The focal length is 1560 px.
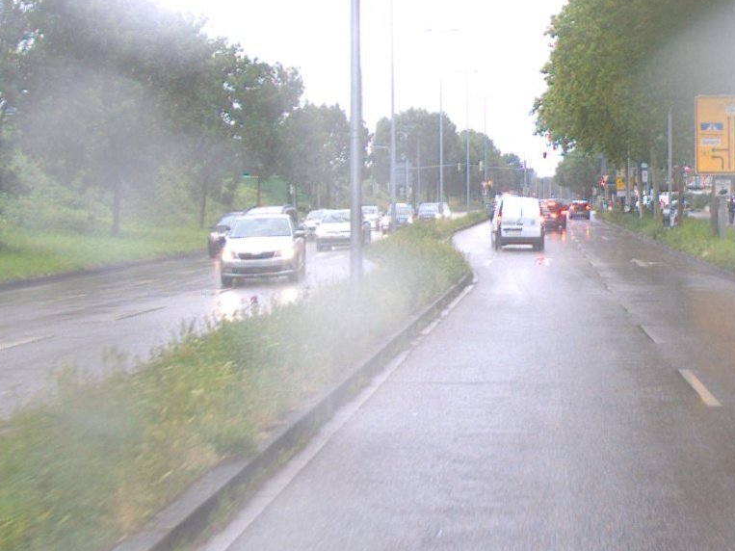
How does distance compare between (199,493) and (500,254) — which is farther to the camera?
(500,254)

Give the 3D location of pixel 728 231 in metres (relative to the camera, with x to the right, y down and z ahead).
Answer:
(11.85, -1.34, 50.22)

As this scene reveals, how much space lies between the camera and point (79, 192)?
243 feet

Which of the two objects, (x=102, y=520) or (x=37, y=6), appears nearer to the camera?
(x=102, y=520)

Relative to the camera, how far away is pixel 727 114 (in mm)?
53780

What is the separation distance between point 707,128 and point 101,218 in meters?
27.9

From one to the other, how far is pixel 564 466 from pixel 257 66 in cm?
6841

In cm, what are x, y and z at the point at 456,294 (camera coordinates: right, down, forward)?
(153, 30, 2674)

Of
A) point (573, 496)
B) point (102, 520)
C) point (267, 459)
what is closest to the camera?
point (102, 520)

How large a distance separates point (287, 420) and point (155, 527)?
3.45 m

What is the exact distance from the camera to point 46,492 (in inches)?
234

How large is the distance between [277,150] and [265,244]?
4357 centimetres

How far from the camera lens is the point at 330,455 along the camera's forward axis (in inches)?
385

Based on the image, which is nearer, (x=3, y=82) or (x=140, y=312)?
(x=140, y=312)

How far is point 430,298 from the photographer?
907 inches

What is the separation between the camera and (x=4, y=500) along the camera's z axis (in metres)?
5.98

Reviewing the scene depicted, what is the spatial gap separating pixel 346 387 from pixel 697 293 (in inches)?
1713

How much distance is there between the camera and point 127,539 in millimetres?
6722

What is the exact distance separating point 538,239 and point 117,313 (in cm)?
3207

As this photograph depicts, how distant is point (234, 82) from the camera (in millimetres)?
75791

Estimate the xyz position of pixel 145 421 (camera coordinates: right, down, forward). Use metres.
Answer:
(-1.18, 0.74, 8.65)

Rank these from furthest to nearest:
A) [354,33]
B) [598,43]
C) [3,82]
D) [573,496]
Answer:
[598,43], [3,82], [354,33], [573,496]

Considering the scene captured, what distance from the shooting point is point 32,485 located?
6489mm
